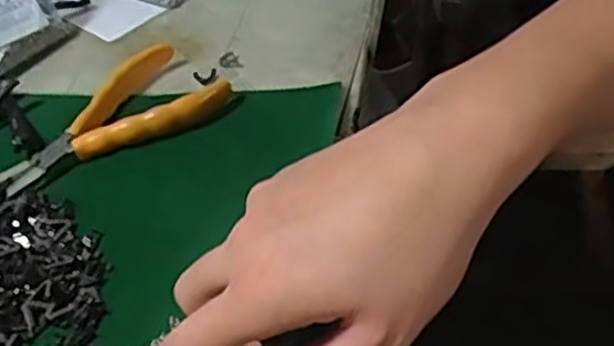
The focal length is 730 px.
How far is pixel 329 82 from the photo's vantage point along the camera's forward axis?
45.2 centimetres

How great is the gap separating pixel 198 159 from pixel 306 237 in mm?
189

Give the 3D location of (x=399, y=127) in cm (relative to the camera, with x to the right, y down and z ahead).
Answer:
(3.2, -1.5, 24.9)

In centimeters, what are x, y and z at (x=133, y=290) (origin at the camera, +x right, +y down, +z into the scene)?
(-8.4, 5.6, 35.1)

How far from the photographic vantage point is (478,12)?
101.8cm

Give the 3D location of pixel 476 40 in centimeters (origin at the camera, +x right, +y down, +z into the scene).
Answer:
(24.4, -19.1, 104.6)

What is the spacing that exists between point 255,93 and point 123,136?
0.09 metres

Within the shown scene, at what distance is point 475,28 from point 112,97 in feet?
2.34

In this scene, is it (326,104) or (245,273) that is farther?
(326,104)

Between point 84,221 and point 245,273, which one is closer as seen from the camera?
point 245,273

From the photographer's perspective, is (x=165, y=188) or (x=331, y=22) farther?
(x=331, y=22)

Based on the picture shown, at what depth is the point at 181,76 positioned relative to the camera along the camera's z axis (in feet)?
1.60

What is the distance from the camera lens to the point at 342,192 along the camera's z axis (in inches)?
9.59

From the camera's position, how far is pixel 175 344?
0.26 metres

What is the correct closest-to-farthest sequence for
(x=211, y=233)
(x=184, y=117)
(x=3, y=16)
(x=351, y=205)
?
(x=351, y=205) < (x=211, y=233) < (x=184, y=117) < (x=3, y=16)

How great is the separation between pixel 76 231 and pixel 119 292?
51mm

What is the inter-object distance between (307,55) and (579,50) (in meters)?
0.25

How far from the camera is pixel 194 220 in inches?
15.11

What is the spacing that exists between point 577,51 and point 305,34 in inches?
10.81

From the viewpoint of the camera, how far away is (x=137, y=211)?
0.39 metres

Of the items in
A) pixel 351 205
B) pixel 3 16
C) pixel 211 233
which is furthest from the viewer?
pixel 3 16

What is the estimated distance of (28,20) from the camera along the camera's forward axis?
0.52 m

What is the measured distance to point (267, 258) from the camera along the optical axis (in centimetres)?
24.9
